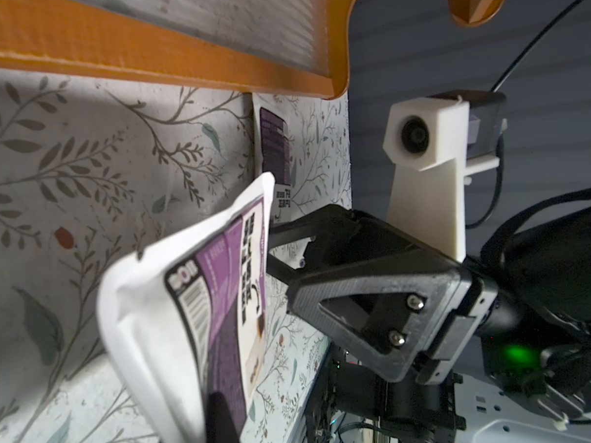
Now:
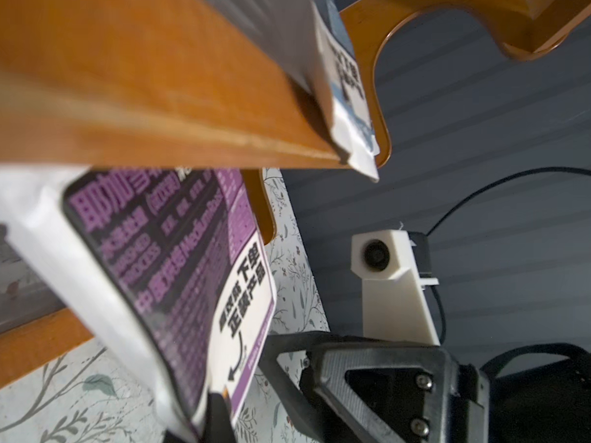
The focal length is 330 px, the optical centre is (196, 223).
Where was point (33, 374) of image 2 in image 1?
[174, 92]
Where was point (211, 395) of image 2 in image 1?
on the gripper
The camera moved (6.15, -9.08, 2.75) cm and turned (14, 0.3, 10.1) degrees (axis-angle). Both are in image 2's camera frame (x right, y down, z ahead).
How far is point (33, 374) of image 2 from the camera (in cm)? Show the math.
Same point in image 1: (174, 92)
Lens distortion: small, but non-square pixels can throw off triangulation
Estimated depth ≈ 16.7 cm
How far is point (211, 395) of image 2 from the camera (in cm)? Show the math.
Same point in image 1: it moves with the camera, so can't triangulate
Estimated depth ≈ 9.1 cm
